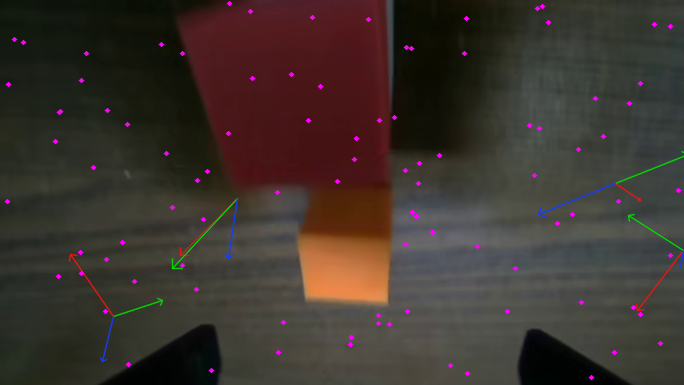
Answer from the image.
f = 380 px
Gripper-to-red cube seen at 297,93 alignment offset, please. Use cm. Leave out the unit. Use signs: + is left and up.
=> (0.8, 6.6)
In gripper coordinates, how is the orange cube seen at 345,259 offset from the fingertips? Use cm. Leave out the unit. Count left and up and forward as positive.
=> (0.6, 1.8, 1.4)
